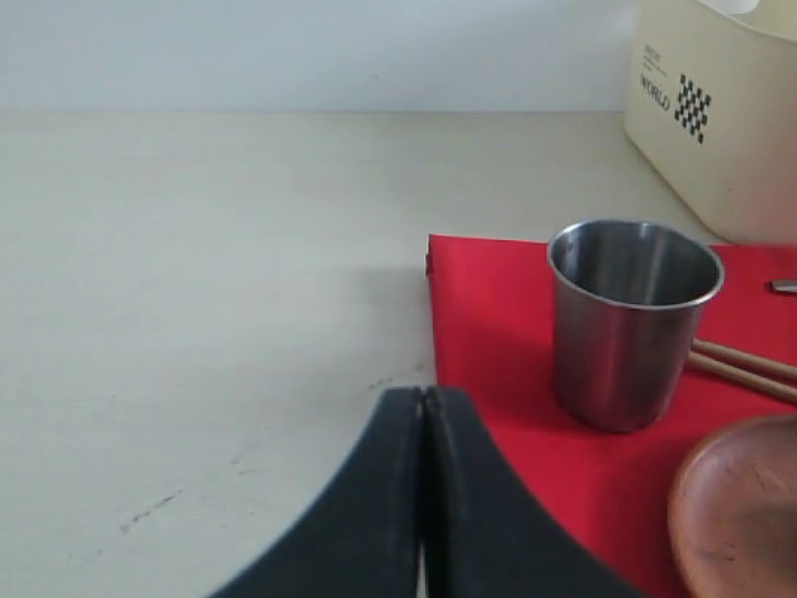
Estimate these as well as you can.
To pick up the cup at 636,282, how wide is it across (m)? 0.06 m
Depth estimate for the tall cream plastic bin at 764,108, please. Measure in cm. 43 cm
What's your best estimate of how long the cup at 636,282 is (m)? 0.10 m
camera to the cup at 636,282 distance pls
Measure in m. 0.36 m
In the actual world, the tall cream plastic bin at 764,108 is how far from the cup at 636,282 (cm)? 16 cm
